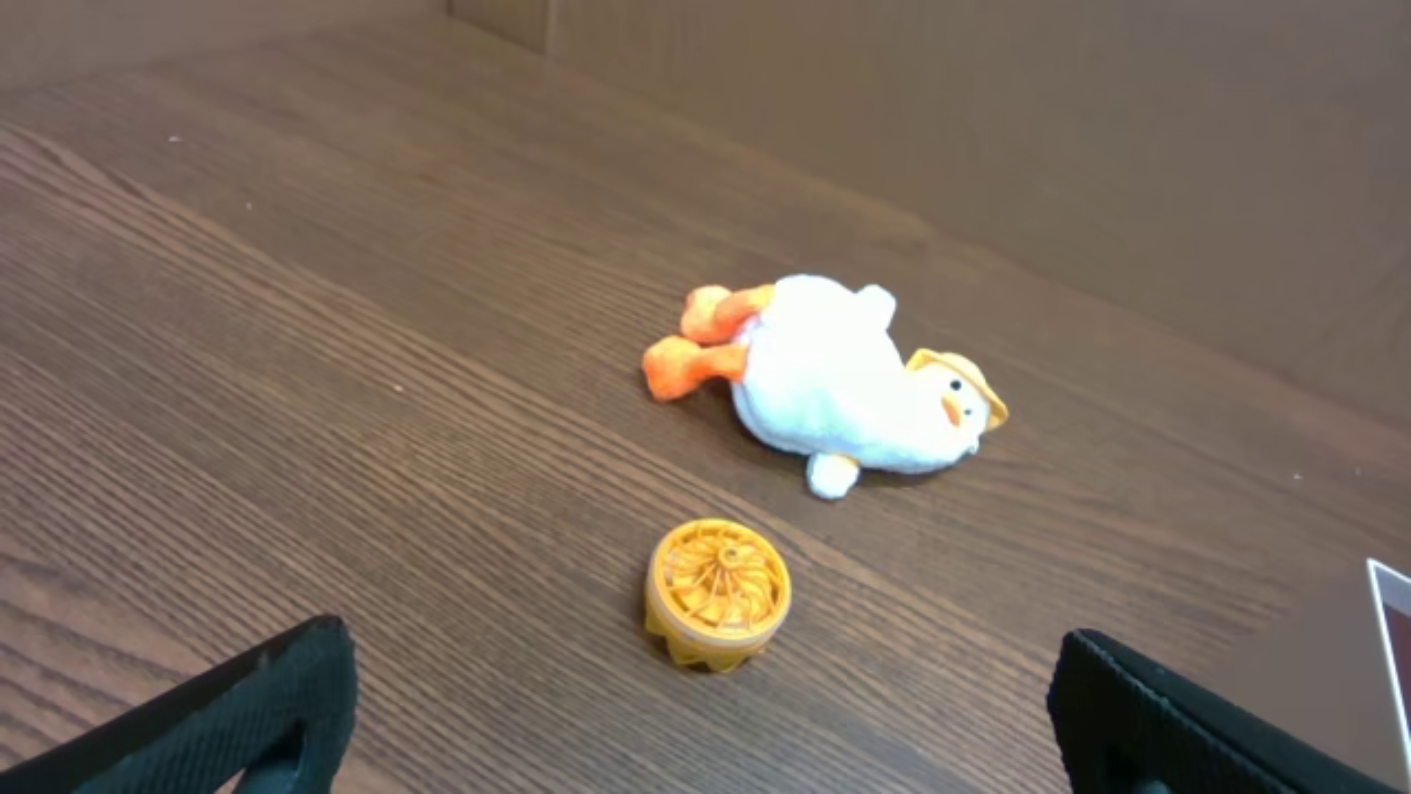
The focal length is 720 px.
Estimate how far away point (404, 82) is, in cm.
54.2
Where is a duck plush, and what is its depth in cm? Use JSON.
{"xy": [845, 406], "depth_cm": 30.9}
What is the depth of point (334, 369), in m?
0.31
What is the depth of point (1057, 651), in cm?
29.7
